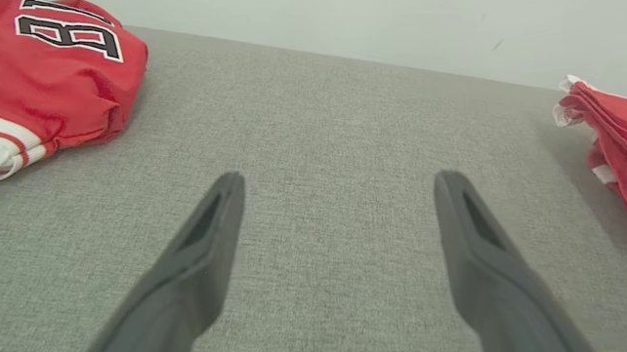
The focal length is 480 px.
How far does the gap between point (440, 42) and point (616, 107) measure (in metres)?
0.367

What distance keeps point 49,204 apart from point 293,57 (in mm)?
282

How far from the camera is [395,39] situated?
2.169ft

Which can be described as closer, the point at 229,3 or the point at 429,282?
the point at 429,282

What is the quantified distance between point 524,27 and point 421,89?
31.3 centimetres

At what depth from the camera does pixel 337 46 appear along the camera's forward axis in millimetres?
671

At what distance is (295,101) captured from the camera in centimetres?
37.3

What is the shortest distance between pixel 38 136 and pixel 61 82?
3.4cm

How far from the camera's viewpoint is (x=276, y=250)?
0.246m

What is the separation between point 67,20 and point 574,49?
2.097 feet

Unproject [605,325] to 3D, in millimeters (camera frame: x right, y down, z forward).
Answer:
(149, 77, 233)

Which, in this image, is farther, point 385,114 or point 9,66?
point 385,114

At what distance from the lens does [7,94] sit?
27.4 centimetres

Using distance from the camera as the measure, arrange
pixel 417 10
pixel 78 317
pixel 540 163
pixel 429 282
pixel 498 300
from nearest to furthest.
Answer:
pixel 498 300 < pixel 78 317 < pixel 429 282 < pixel 540 163 < pixel 417 10

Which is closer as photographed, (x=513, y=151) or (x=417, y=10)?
(x=513, y=151)

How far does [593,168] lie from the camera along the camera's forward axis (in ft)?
1.118

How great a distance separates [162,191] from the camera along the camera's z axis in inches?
10.65

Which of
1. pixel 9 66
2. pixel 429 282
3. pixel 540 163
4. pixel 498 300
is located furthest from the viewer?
pixel 540 163

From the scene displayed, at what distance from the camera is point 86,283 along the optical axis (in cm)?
22.1

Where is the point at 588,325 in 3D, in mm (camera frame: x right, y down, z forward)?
(140, 76, 232)

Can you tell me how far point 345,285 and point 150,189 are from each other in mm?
123

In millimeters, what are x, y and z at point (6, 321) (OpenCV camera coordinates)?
(-131, 62, 204)

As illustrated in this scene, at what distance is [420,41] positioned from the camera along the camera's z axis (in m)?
0.661
